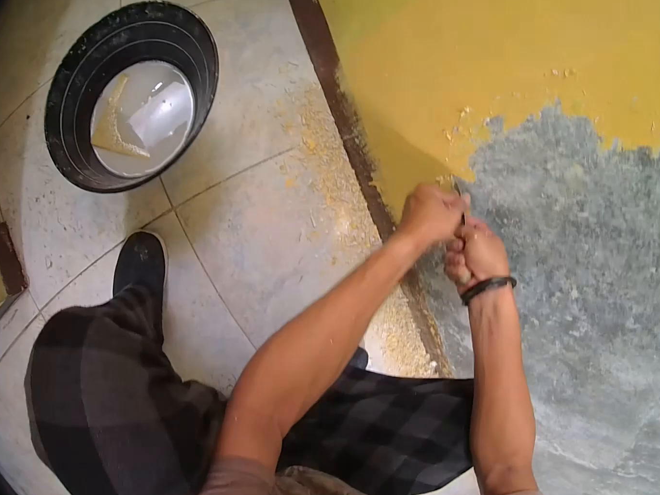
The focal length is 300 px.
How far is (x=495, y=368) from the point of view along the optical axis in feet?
0.899

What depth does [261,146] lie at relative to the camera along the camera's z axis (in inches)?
21.58

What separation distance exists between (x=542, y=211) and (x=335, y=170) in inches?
16.80

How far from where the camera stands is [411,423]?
1.149 feet

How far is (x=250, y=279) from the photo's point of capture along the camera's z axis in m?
0.574

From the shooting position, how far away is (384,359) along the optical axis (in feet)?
2.456

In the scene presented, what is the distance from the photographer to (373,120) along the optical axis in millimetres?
499

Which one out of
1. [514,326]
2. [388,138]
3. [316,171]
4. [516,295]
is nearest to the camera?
[514,326]

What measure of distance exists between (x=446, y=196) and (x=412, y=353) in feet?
1.849

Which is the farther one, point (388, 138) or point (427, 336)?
point (427, 336)

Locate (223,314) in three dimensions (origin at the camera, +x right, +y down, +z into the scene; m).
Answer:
(-0.215, 0.130, 0.555)

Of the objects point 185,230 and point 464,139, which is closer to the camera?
point 464,139

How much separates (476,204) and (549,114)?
0.185 metres

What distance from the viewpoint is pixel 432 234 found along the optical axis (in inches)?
12.83

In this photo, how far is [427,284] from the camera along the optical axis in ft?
2.049

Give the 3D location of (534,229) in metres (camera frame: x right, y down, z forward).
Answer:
(0.265, -0.024, 0.323)

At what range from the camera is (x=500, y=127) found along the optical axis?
296mm

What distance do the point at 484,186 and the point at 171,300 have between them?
57.0 centimetres

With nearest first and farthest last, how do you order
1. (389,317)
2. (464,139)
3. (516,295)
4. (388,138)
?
1. (464,139)
2. (516,295)
3. (388,138)
4. (389,317)

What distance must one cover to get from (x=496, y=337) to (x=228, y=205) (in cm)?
49.1

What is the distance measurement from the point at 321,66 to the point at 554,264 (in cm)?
56.6

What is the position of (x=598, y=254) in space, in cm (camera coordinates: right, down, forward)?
(31.5, 1.0, 24.6)

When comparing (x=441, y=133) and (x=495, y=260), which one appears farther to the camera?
(x=441, y=133)
